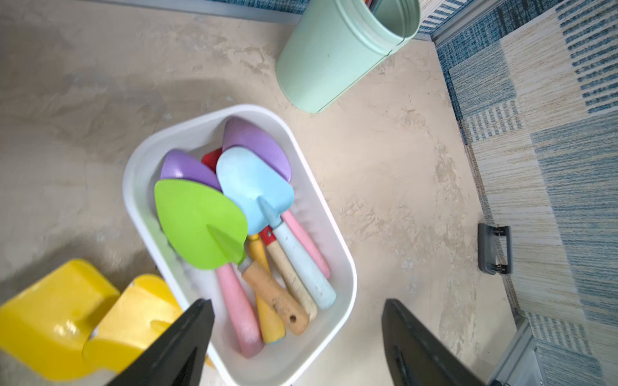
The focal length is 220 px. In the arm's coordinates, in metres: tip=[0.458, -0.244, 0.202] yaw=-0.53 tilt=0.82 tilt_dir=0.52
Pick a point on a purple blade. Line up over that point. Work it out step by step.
Purple blade: pixel (257, 140)
Where the gripper would land: (230, 268)
Offset right in the image: about 0.012 m
Offset up in the image: about 0.123 m
Image right, in the arm's axes = (cos(yaw), sin(yaw)) = (cos(-0.53), sin(-0.53)) = (0.863, -0.506)
Image up, in the arm's axes = (-sin(yaw), cos(yaw)) = (0.506, 0.863)
Move = offset right * image right + offset up * image up = 0.012 * (0.863, -0.506) + 0.123 * (0.506, 0.863) = (0.073, 0.100) m
New position = tip + move = (0.458, -0.244) + (0.073, 0.100) = (0.531, -0.144) m
Length of the move = sqrt(0.073^2 + 0.100^2) = 0.124 m
Lined up already (within 0.02 m)? 0.124 >= 0.02, so no
